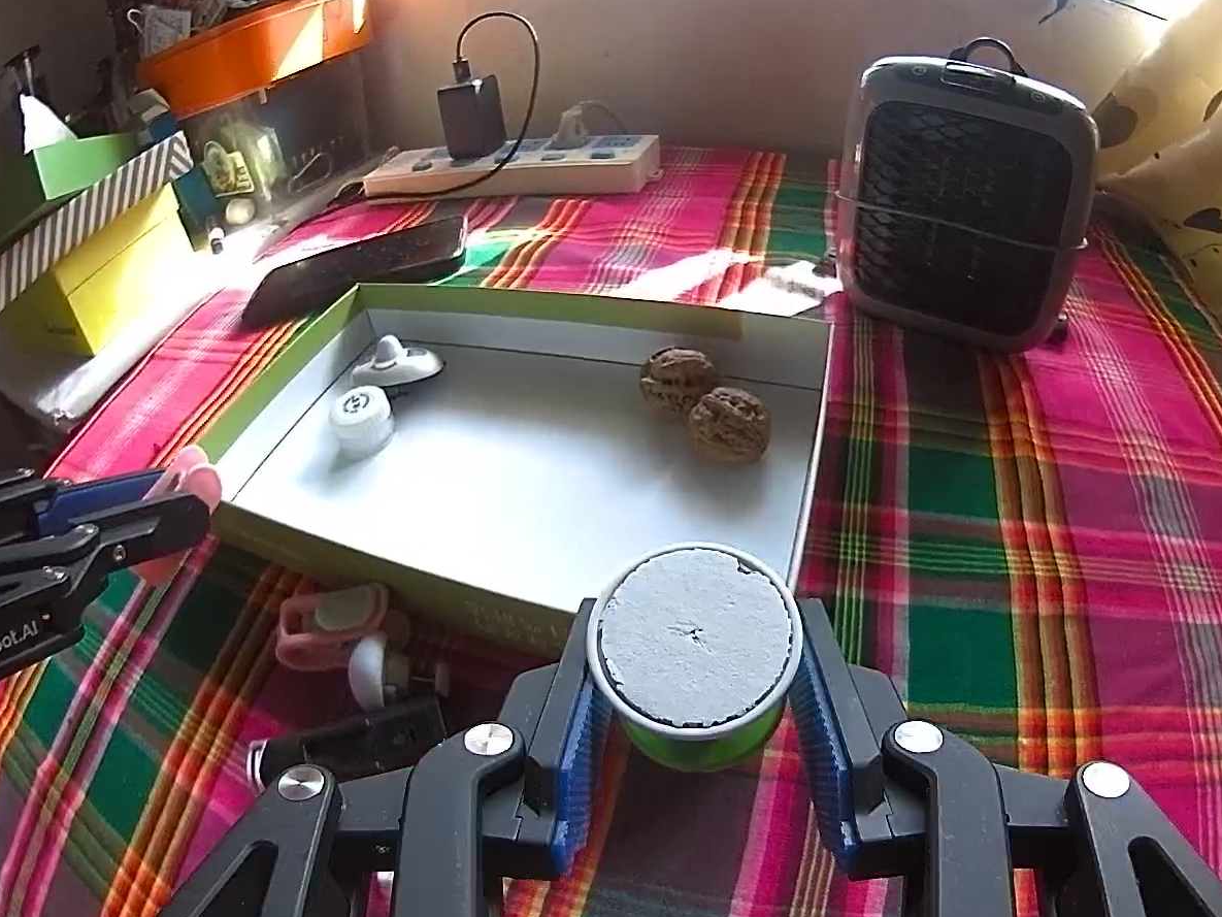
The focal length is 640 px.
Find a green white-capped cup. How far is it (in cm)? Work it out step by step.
Pixel: (696, 633)
Endpoints: (612, 707), (791, 596)
Size in the image = √((791 - 612)² + (707 - 596)²) = 211 px
True size ≈ 3.3 cm
Depth = focal length × true size / size in the image = 640 × 3.3 / 211 = 10.0 cm
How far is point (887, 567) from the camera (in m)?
0.203
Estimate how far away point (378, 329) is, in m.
0.303
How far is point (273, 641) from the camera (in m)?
0.183
